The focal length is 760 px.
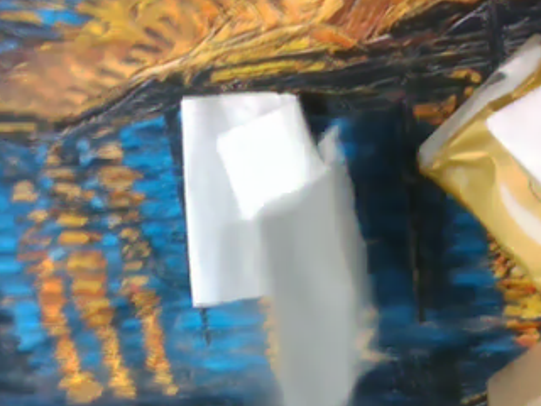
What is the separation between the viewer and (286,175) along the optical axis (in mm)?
446

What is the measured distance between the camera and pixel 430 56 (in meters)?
0.425

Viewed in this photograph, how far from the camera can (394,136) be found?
0.441m

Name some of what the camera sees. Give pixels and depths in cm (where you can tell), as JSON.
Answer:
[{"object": "napkin", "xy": [315, 303]}, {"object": "folded sheet", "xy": [220, 200], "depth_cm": 46.7}]

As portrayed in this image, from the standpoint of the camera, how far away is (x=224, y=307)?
496mm

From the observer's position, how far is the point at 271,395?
505 mm

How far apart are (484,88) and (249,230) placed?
6.43 inches

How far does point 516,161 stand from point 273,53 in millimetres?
157

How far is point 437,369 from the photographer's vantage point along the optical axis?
47.3cm

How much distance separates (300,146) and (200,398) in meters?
0.195

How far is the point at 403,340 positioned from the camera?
47.4 cm

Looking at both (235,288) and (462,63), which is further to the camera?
(235,288)

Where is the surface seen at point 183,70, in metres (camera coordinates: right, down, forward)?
(-0.052, -0.079, 0.460)

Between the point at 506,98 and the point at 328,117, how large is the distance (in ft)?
0.355

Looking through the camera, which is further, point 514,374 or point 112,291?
point 112,291

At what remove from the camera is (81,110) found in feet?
1.581

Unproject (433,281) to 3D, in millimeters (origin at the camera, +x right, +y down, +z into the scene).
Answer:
(98, 47, 459)

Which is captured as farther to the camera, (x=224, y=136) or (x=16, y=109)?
(x=16, y=109)
